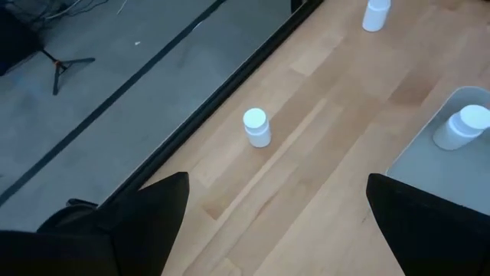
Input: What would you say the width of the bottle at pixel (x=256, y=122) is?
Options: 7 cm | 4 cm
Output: 4 cm
